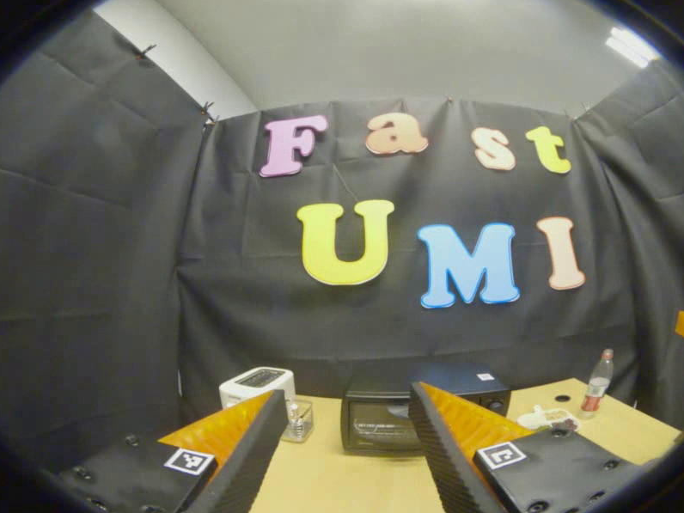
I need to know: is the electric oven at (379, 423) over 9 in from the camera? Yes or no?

yes

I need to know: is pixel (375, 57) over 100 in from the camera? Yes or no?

no

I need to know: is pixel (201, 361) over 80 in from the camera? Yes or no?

no

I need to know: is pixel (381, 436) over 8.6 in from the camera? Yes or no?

yes

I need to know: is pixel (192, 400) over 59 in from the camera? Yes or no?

no

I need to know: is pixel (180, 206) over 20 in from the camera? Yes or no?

yes

